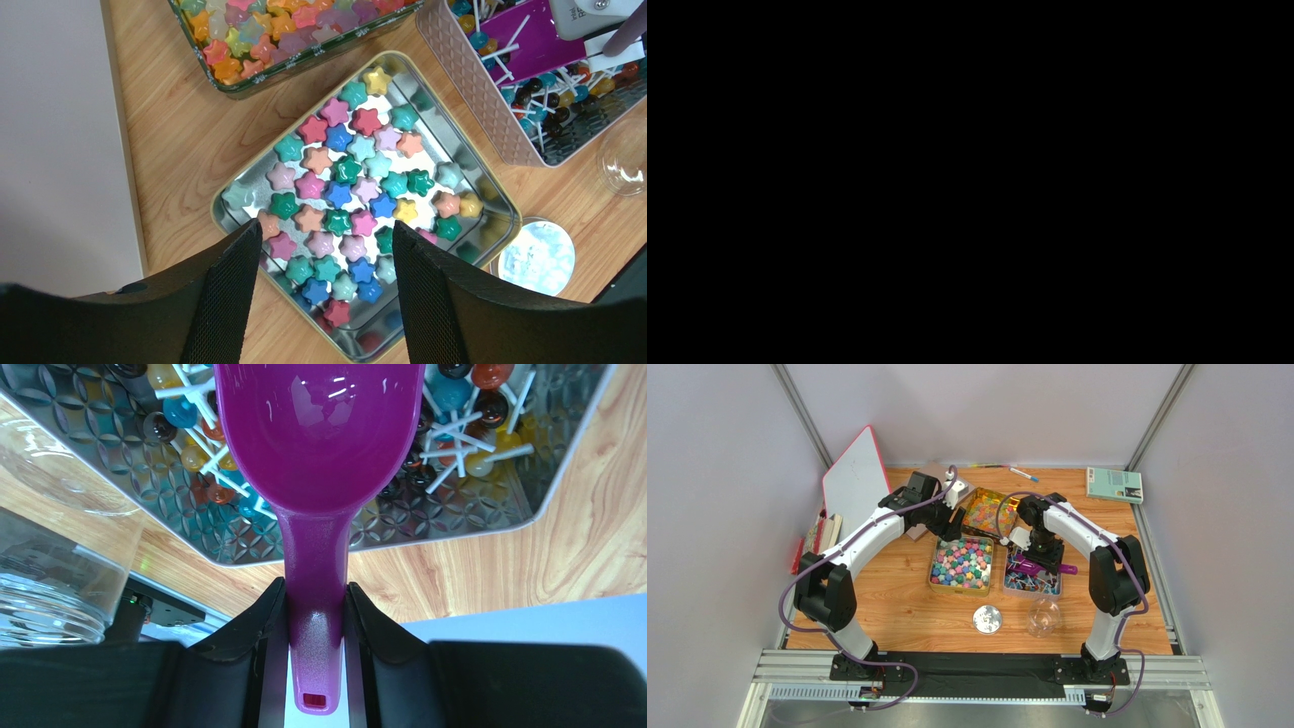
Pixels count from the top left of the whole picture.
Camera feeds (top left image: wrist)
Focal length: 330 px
The square silver tin at [498, 209] within 30 centimeters of the fingers' ends?
yes
